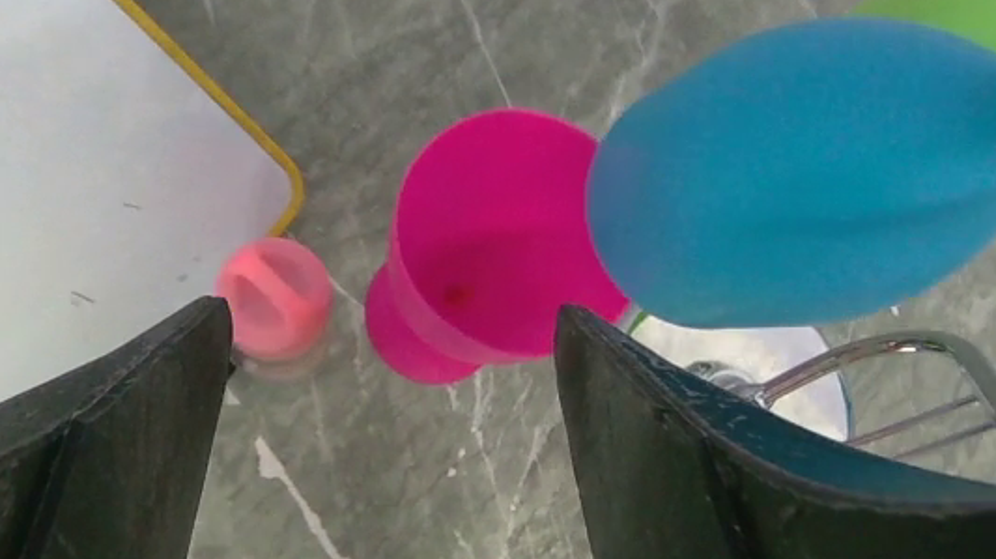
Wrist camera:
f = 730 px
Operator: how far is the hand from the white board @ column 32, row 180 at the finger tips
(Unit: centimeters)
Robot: 22.2
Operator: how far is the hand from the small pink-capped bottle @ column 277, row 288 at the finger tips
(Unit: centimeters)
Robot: 11.0
